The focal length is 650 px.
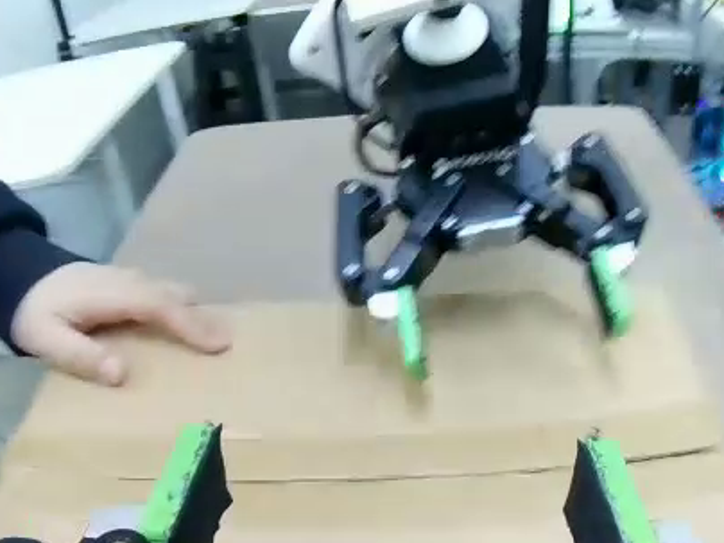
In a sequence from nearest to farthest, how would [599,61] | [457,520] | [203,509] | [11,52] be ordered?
[203,509] < [457,520] < [599,61] < [11,52]

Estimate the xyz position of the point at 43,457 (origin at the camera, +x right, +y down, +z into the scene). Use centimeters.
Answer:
(-15.8, 9.2, 28.8)

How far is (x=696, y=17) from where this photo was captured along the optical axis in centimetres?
145.4

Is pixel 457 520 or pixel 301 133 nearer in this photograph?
pixel 457 520

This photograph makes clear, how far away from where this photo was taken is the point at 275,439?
28.9cm

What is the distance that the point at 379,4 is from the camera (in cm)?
23.3

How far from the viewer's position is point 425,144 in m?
0.30

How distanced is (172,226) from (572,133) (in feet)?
1.50

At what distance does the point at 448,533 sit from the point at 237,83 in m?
2.77

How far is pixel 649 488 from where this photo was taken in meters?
0.24

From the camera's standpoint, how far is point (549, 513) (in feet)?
0.80

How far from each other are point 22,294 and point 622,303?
324mm

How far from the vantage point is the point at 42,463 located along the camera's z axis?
28.6cm

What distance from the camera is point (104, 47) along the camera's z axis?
5.625 feet

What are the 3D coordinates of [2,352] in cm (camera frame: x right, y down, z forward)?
(-114.7, 25.2, 185.3)

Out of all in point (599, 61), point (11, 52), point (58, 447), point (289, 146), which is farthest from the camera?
point (11, 52)

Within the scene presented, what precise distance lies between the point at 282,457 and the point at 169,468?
167 mm

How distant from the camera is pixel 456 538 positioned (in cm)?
24.0

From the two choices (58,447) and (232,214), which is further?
(232,214)

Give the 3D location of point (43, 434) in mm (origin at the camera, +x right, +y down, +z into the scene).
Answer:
(-164, 83, 301)

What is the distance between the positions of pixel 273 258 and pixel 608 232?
1.188 feet

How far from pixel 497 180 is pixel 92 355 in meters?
0.23

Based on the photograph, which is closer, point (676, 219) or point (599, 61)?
point (676, 219)
